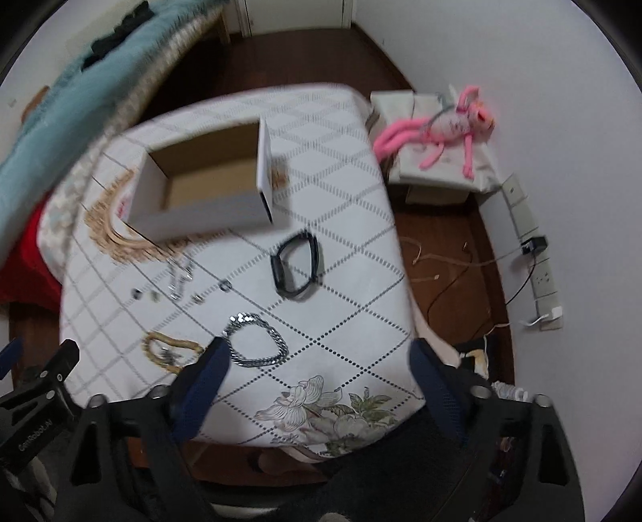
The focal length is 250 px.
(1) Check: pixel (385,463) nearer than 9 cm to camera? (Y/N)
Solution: N.
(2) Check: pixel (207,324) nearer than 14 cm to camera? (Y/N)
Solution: N.
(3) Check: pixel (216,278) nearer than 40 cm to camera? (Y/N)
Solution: Y.
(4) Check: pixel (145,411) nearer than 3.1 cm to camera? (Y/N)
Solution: N.
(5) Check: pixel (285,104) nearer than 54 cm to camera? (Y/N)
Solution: Y.
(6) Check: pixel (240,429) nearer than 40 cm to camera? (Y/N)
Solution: Y.
